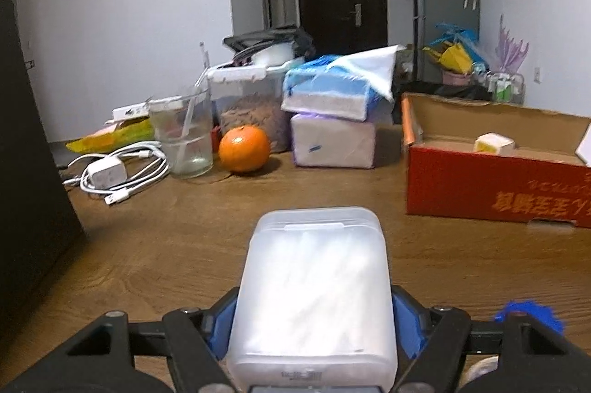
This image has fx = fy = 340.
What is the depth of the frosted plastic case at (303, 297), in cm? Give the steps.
Actual span ≈ 5.6 cm
Endpoints: (238, 299), (390, 296)
Span in pixels = √((390 - 238)² + (299 - 296)²) = 152 px
Distance = focal length · actual span / span in pixels = 340 · 5.6 / 152 = 12.5 cm
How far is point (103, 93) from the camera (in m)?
2.632
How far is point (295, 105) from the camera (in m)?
0.389
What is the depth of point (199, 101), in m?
0.385
